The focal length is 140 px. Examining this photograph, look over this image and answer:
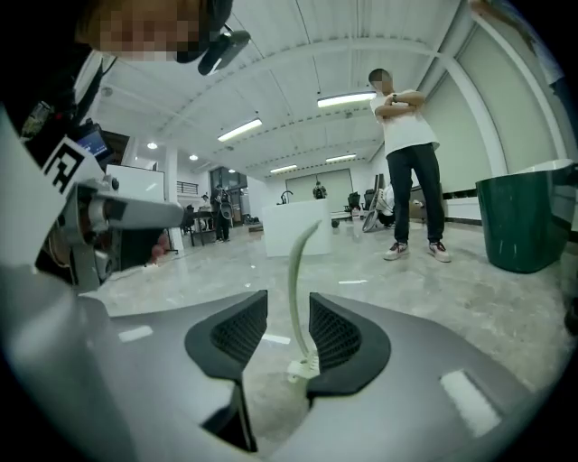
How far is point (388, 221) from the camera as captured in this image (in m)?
2.153

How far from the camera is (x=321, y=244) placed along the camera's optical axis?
1.337 meters

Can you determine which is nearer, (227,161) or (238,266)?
(238,266)

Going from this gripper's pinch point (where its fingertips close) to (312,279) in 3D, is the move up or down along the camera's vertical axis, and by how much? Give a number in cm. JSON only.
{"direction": "down", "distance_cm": 29.8}

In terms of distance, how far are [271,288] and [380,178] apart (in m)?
5.502

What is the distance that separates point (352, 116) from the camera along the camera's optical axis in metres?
2.441

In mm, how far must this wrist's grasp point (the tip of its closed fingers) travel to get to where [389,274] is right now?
882

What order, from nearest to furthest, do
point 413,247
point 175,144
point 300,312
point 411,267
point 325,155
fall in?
point 300,312 < point 411,267 < point 413,247 < point 175,144 < point 325,155

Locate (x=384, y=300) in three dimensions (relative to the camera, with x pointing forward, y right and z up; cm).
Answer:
(49.6, 42.3, -33.6)

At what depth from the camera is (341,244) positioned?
1650mm

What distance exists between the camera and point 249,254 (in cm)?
170.4

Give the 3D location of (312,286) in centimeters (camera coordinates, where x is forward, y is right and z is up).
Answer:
(75.7, 12.8, -36.0)

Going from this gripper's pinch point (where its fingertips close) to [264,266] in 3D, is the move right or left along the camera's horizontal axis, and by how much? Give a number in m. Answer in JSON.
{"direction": "left", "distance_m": 0.233}

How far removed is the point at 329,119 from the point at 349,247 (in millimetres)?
3104

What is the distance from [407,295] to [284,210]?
1219 millimetres

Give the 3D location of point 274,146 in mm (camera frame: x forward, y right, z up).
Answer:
(4057, -529, 2578)

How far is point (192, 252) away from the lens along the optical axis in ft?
7.339

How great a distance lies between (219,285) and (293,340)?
713mm

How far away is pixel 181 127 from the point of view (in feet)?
7.252

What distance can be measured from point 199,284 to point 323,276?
36.82 inches

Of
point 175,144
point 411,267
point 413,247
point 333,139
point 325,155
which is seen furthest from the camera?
point 325,155

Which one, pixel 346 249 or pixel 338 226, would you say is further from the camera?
pixel 338 226

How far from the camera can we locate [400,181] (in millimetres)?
833

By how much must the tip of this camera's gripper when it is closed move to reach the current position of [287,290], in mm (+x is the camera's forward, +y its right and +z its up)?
(644, -9, -325)

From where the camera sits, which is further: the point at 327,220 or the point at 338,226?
the point at 338,226

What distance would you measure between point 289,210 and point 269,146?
11.893 ft

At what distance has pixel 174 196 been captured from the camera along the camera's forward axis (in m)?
2.500
